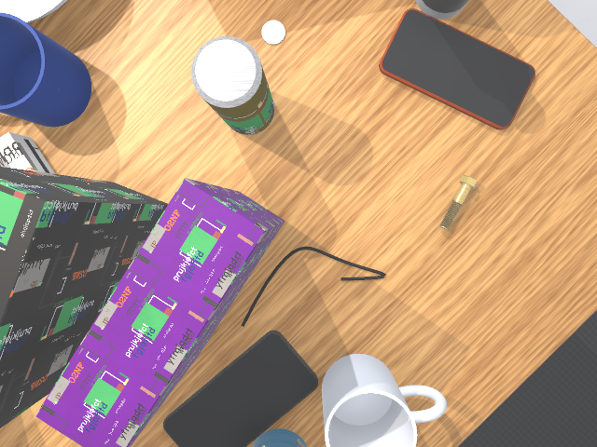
How far away from the viewer does the can seen at (233, 84) sit? (in metres) Just the number. 0.337
Let me know the depth of the coin seen at (273, 32). (in metres) Just the number. 0.465
Please tell me the depth of the spot at pixel (144, 250) as seen from the camera. (in metres) Just the number. 0.265
depth check: the box seen at (159, 315) vs the bolt seen at (458, 199), which is farther bolt
Camera distance of the spot at pixel (90, 266)? (in metres) Just the number. 0.338
Is the spot at pixel (444, 386) set back farther from the camera than the spot at pixel (79, 207)? (Y/N) Y.
If I'm looking through this camera, how far away is the spot at pixel (322, 293)? (in metres) Just the number. 0.475
